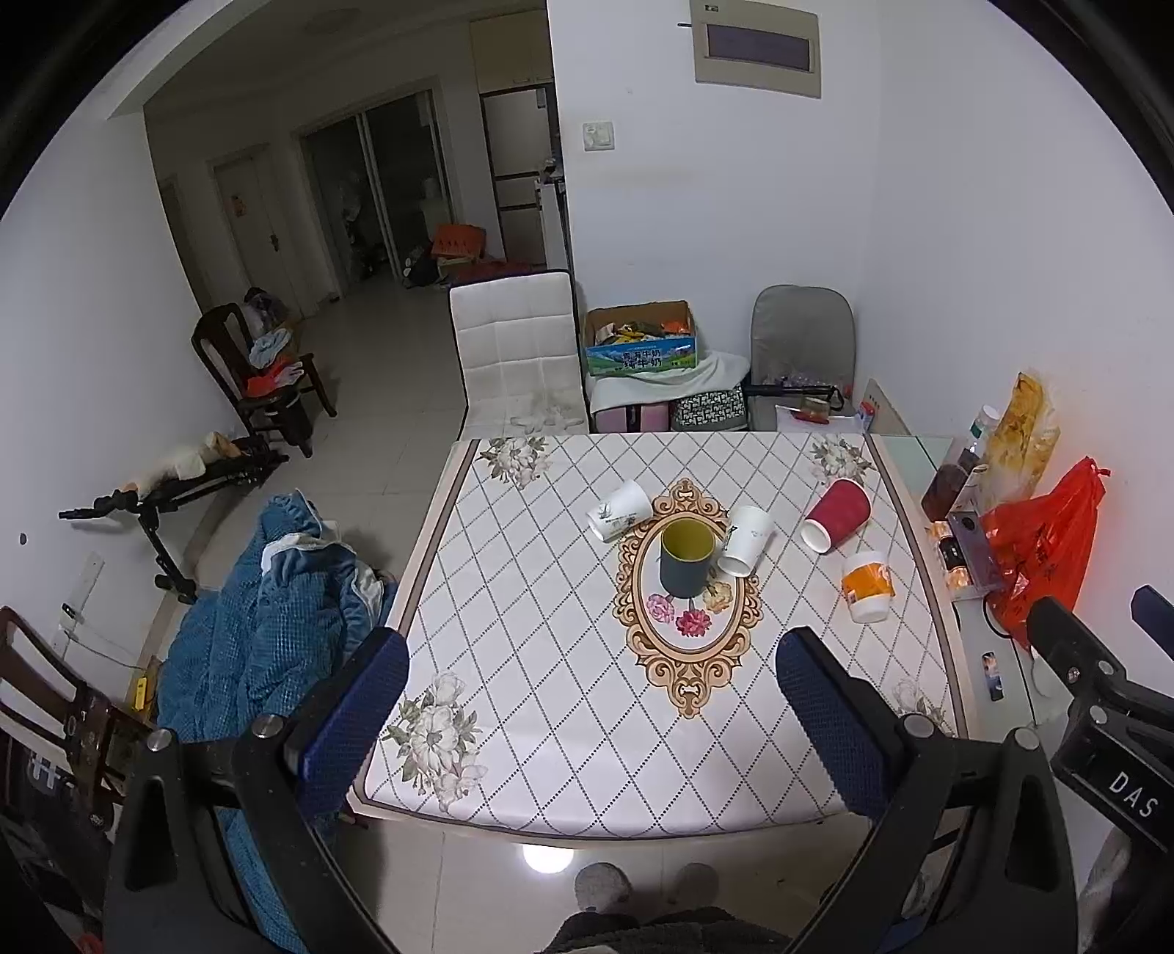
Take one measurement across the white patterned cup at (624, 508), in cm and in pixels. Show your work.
True size ≈ 10.2 cm
Opposite edges: (591, 530), (646, 495)
Size in the image = sqrt((646 - 591)^2 + (530 - 495)^2) = 65 px
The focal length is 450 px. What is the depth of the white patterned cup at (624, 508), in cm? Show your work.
Depth = focal length * true size / size in the image = 450 * 10.2 / 65 = 70.6 cm
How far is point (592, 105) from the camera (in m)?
0.83
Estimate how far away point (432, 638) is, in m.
0.61
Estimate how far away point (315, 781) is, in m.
0.06
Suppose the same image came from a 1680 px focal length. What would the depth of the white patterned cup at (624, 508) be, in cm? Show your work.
Depth = focal length * true size / size in the image = 1680 * 10.2 / 65 = 263.6 cm
